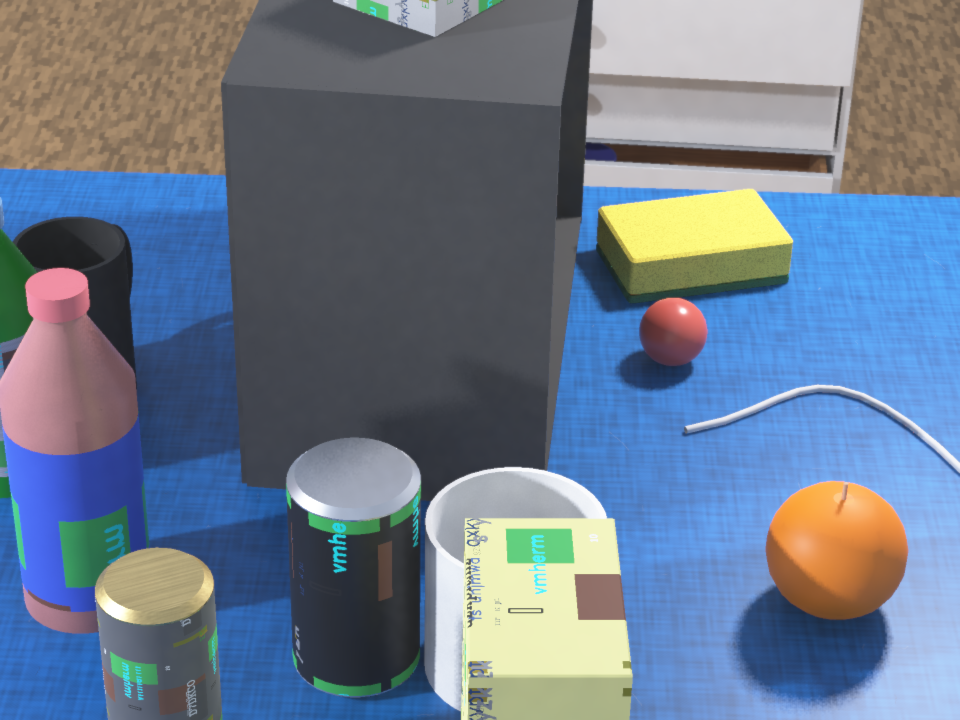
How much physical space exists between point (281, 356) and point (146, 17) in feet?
9.58

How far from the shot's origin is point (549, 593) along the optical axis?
904 mm

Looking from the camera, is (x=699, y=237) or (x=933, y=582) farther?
(x=699, y=237)

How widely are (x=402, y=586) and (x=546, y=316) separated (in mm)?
180

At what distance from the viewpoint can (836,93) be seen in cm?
267.6

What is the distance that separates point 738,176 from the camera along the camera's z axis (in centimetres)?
270.1

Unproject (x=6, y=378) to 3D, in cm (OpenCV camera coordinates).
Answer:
(-23.7, 0.9, 108.2)

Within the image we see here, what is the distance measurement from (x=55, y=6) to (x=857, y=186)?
1545mm

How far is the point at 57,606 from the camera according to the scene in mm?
1133

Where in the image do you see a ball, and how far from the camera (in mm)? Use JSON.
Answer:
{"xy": [673, 331], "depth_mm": 1335}

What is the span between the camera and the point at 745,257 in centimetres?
142.6

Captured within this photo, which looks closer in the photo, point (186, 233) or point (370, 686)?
point (370, 686)

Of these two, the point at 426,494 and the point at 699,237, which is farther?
the point at 699,237

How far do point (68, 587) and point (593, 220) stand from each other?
1.751 feet

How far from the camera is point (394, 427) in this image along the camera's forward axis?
121.6 centimetres

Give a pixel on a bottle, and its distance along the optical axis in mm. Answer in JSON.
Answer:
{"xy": [70, 453], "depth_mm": 1077}

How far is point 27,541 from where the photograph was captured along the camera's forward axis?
1119mm

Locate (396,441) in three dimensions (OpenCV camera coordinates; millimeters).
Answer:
(-47, 46, 1222)

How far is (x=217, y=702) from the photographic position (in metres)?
1.00
